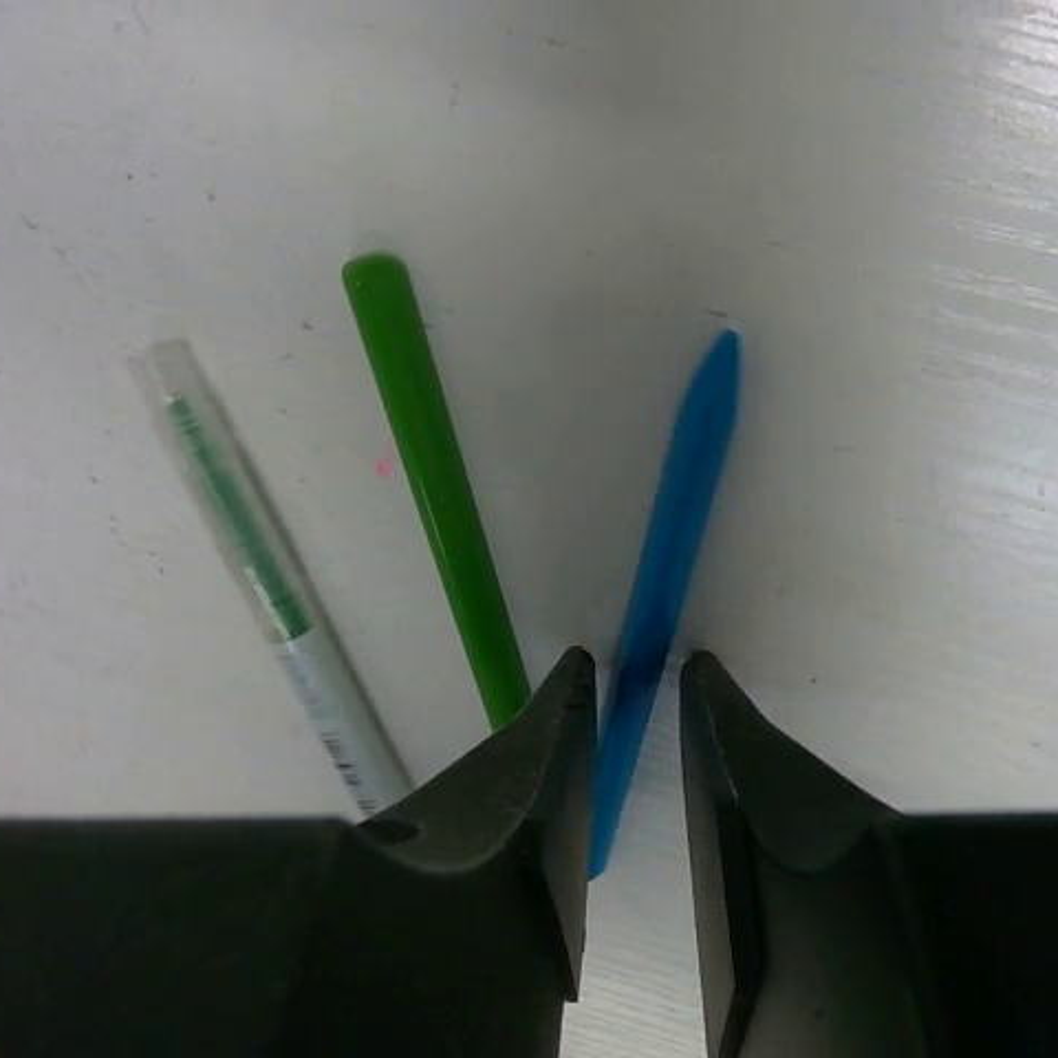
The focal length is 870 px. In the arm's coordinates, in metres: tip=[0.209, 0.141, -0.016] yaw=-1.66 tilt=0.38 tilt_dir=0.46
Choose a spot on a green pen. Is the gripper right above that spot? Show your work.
Green pen: pixel (378, 281)
Spot straight below the gripper: (638, 670)
Offset right in the image ≈ -0.035 m
Offset up in the image ≈ 0.065 m
Image right, in the arm's axes = (cos(yaw), sin(yaw)) = (cos(-1.66), sin(-1.66)) = (-0.089, -0.996)
Image up, in the arm's axes = (-sin(yaw), cos(yaw)) = (0.996, -0.089)
Move = offset right × image right + offset up × image up = -0.035 × (-0.089, -0.996) + 0.065 × (0.996, -0.089) = (0.068, 0.029) m
Goal = tip + move = (0.209, 0.141) + (0.068, 0.029) = (0.277, 0.170) m
Length of the move = √(0.068² + 0.029²) = 0.074 m
Lined up (within 0.02 m)? 0.074 ≥ 0.02, so no
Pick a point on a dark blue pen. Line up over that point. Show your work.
Dark blue pen: pixel (706, 419)
Spot straight below the gripper: (638, 670)
Offset right in the image ≈ 0.011 m
Offset up in the image ≈ 0.048 m
Image right, in the arm's axes = (cos(yaw), sin(yaw)) = (cos(-1.66), sin(-1.66)) = (-0.089, -0.996)
Image up, in the arm's axes = (-sin(yaw), cos(yaw)) = (0.996, -0.089)
Move = offset right × image right + offset up × image up = 0.011 × (-0.089, -0.996) + 0.048 × (0.996, -0.089) = (0.047, -0.015) m
Goal = tip + move = (0.209, 0.141) + (0.047, -0.015) = (0.256, 0.126) m
Length of the move = √(0.047² + (-0.015)²) = 0.049 m
Lined up to begin with (within 0.02 m)? 0.049 ≥ 0.02, so no
